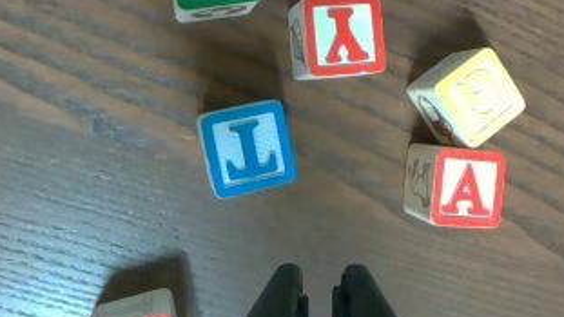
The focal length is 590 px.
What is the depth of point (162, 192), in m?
0.232
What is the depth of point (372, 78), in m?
0.254
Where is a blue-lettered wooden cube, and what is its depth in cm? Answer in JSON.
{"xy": [245, 136], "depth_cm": 21.0}
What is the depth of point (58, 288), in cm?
22.2
